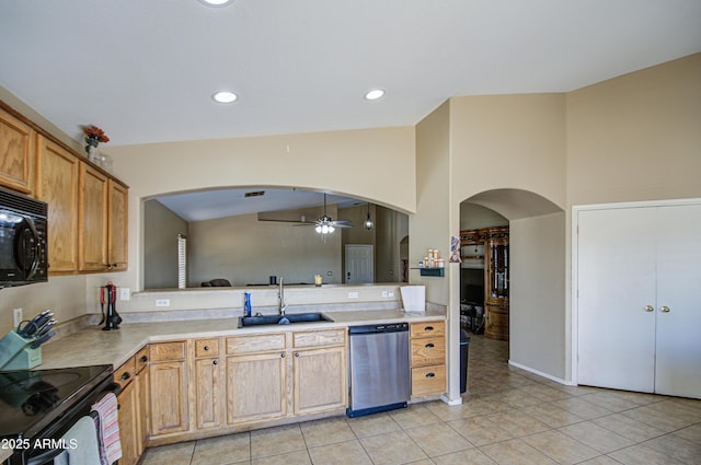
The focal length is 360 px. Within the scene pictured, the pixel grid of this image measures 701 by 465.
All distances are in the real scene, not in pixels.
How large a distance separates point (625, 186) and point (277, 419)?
408 centimetres

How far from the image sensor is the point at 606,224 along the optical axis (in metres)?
3.83

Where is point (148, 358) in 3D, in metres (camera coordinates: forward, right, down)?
(2.63, -1.48, 0.92)

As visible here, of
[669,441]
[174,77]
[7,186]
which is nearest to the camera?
[7,186]

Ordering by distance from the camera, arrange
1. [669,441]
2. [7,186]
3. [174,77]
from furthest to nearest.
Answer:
[669,441] > [174,77] > [7,186]

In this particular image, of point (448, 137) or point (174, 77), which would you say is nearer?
point (174, 77)

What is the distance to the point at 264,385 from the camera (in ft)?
9.55

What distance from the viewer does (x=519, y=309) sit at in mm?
4602

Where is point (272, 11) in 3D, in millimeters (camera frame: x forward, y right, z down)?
(1801, -392, -1106)

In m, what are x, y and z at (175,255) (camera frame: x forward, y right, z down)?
(6.83, -3.31, 0.44)

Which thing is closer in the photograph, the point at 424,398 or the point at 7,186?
the point at 7,186

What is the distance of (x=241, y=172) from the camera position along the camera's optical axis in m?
3.54

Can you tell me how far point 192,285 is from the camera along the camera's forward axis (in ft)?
27.1

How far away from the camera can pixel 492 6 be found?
6.98 ft

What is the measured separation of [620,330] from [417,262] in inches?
87.2

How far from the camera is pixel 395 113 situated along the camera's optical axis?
360 centimetres

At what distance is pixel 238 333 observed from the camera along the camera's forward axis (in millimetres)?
2861

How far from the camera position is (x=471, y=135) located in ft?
11.9

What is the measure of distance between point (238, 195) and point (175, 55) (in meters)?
4.42

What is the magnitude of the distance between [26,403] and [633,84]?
523cm

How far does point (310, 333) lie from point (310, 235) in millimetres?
6419

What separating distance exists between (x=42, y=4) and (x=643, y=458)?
4.33m

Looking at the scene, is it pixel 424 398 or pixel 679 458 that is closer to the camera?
pixel 679 458
